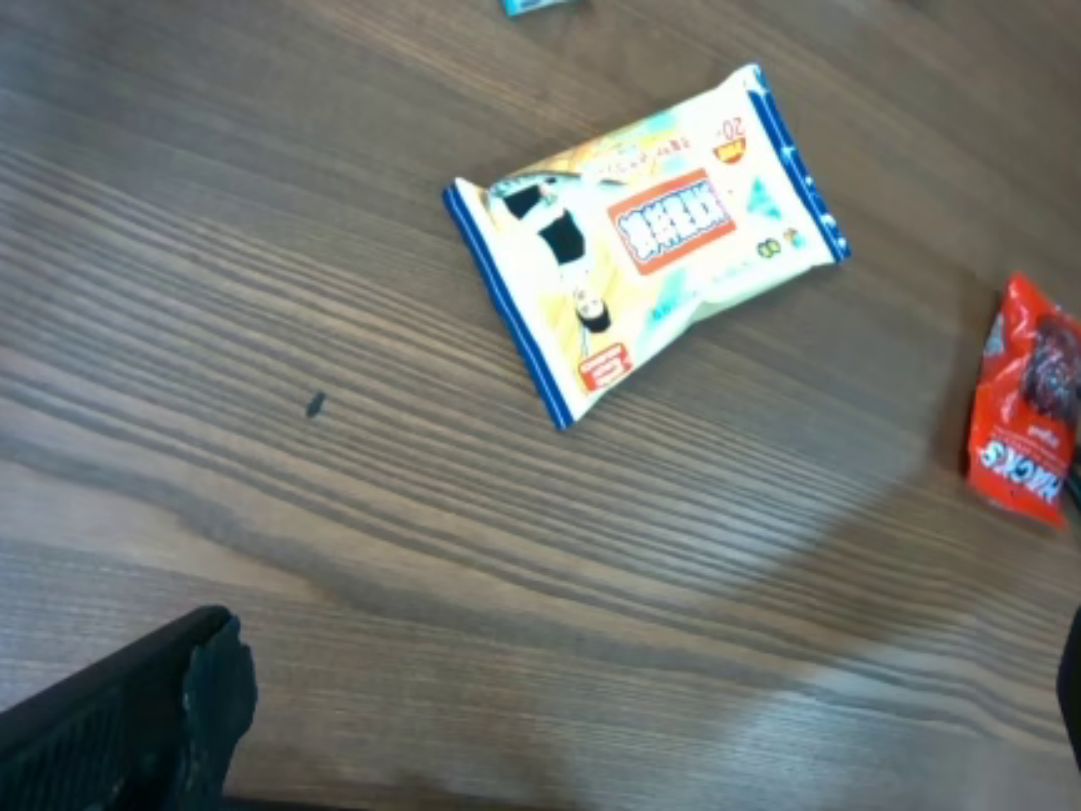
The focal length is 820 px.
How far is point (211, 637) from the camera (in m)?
0.087
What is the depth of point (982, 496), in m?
0.577
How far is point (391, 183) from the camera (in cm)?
41.1
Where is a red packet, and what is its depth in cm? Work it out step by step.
Location: (1037, 349)
Edges: (1010, 510), (1045, 300)
Size in the image = √((1045 - 1010)² + (510 - 300)²) = 213 px
Real size ≈ 16.0 cm
Depth = focal length · real size / size in the image = 820 · 16.0 / 213 = 61.6 cm
